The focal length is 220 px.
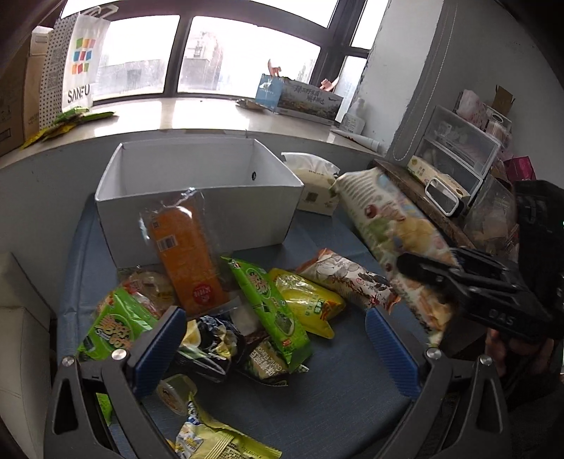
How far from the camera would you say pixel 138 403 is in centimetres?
4.2

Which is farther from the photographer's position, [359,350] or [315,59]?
[315,59]

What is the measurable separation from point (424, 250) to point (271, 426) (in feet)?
0.76

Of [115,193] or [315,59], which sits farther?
[315,59]

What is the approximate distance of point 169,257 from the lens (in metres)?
0.22

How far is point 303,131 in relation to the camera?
23.58 inches

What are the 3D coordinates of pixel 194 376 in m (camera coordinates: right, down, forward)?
(-0.093, 0.147, 0.196)

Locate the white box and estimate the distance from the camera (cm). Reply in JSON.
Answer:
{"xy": [250, 218], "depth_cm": 31.4}

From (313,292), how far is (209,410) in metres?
0.21

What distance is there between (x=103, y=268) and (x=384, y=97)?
994 mm

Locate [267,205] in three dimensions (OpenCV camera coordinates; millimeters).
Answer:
(-15, -57, 311)

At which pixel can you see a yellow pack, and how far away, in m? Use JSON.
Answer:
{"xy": [306, 300], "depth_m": 0.287}

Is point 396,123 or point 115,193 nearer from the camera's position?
point 115,193

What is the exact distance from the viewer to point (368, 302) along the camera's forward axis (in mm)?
276

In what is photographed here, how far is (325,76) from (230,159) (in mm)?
887

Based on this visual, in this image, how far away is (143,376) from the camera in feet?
0.20

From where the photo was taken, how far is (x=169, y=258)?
223 mm

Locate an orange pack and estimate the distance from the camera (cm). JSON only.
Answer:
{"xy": [187, 254], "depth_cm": 23.0}

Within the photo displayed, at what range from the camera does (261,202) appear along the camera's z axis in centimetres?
30.3

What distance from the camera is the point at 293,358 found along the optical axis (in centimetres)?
19.6
